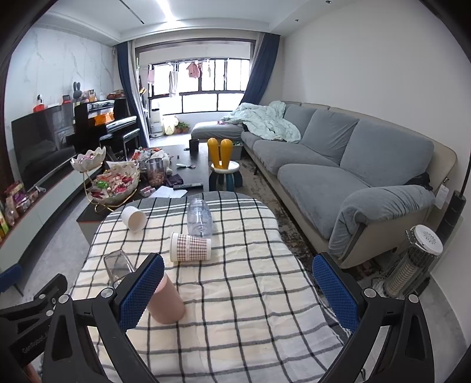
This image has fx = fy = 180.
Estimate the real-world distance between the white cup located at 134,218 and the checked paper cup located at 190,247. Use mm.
Just about 214mm.
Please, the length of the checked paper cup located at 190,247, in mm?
That's around 93mm.
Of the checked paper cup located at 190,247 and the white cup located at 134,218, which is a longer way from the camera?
Farther: the white cup
